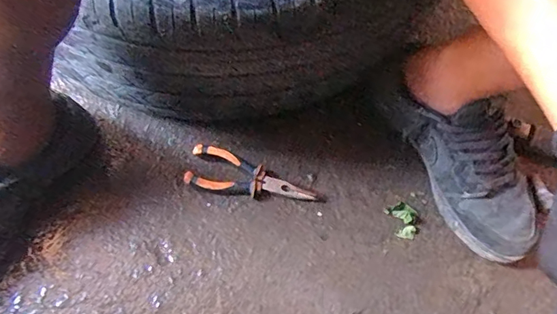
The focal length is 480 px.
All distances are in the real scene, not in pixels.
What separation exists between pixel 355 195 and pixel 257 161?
0.123 meters

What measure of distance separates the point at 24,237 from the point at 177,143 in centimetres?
20.2

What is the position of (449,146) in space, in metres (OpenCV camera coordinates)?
(0.182, -0.010, 0.534)

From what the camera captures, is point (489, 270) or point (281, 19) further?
point (489, 270)

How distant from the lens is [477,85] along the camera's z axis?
50.3cm

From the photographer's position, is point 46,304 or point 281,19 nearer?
point 281,19

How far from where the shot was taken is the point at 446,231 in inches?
22.60

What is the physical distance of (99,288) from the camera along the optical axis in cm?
50.9

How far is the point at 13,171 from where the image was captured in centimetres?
45.6

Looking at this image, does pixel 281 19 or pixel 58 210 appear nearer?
pixel 281 19

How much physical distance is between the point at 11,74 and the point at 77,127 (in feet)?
0.440

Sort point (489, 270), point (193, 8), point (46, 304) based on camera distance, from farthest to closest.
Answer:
point (489, 270) → point (46, 304) → point (193, 8)

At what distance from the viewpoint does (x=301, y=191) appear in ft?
1.864

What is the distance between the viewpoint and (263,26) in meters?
0.432

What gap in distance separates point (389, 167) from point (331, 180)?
7.2 centimetres

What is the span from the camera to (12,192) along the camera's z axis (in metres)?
0.468

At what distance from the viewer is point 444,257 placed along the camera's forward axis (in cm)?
56.5

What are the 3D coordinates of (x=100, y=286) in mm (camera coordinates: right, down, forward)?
(-195, 141, 510)

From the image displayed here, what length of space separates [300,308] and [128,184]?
24.5 cm

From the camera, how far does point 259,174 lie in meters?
0.562

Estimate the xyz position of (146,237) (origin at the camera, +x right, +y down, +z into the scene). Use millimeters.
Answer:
(-151, 92, 539)

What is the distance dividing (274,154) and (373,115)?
0.127 m

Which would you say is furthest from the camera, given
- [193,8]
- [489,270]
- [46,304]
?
[489,270]
